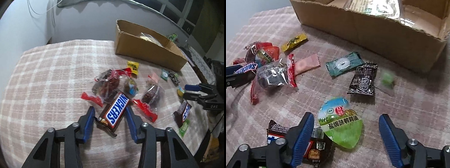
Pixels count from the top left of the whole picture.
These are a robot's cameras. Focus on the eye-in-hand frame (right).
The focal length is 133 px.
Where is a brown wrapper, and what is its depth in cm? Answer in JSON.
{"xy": [316, 148], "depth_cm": 11.2}
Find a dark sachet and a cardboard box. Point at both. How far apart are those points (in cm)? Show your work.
Dark sachet: pixel (363, 82), depth ~ 14.7 cm
Cardboard box: pixel (387, 32), depth ~ 12.5 cm
Difference in the image plane ~ 5.7 cm
Depth difference = 14.7 - 12.5 = 2.2 cm
Distance = sqrt(difference in the image plane**2 + depth difference**2) = sqrt(5.7**2 + 2.2**2) = 6.1 cm
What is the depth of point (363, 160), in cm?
11.2
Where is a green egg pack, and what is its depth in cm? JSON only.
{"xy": [341, 125], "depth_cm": 11.8}
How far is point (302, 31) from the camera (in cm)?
23.4
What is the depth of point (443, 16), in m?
0.180
